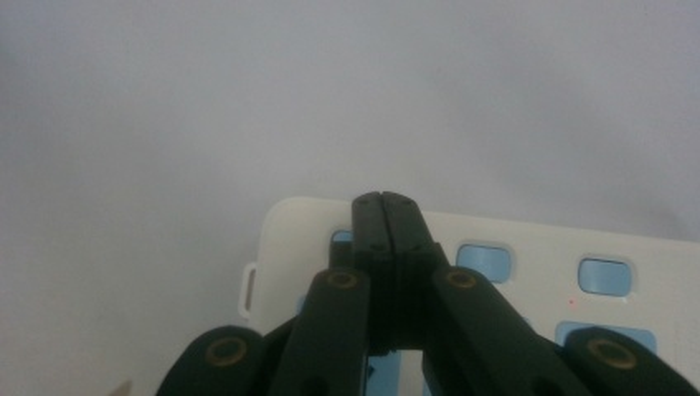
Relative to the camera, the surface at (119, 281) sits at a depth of 142 millimetres.
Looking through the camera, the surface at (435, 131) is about 157 millimetres away.
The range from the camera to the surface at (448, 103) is 159 millimetres.
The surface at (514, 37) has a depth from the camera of 164 millimetres.
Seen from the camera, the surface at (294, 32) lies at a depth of 159 millimetres.
